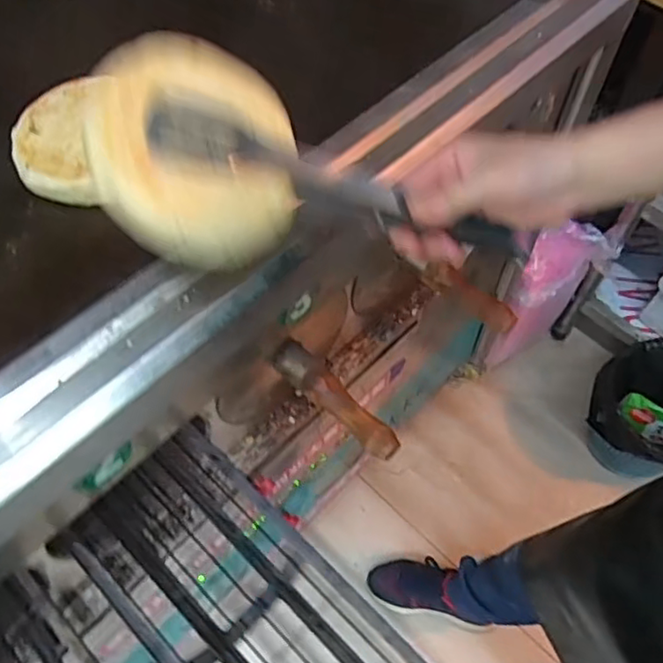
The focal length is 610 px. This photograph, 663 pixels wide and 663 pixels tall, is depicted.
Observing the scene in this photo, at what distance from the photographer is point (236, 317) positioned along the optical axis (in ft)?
1.432

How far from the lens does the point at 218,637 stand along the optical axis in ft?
1.959

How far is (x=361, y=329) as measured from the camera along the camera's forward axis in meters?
0.767

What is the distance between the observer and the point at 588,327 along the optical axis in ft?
4.813

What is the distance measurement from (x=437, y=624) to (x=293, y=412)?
658 millimetres

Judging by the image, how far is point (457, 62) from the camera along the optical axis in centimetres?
53.9

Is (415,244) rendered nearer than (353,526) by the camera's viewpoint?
Yes

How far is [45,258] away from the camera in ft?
1.477

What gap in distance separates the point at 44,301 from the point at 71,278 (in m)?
0.024

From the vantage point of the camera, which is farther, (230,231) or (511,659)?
(511,659)

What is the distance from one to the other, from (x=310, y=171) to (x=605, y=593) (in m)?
0.587

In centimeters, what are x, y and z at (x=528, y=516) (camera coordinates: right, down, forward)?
(40.0, 37.4, 123.7)

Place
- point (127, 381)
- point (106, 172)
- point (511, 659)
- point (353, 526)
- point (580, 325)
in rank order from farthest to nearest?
point (580, 325), point (353, 526), point (511, 659), point (127, 381), point (106, 172)

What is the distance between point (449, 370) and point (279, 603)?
28.51 inches

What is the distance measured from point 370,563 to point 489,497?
0.930 ft

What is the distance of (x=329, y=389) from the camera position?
0.629m

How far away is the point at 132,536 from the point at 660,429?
3.063 ft

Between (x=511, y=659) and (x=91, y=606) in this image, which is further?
(x=511, y=659)

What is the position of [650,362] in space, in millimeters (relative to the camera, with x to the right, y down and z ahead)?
(614, 59, 1175)

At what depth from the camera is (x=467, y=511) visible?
4.120 feet

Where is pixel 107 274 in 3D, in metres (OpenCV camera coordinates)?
(-0.160, -0.041, 0.439)

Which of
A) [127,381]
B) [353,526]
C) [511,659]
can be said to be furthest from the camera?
[353,526]

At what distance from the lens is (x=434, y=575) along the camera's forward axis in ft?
3.844
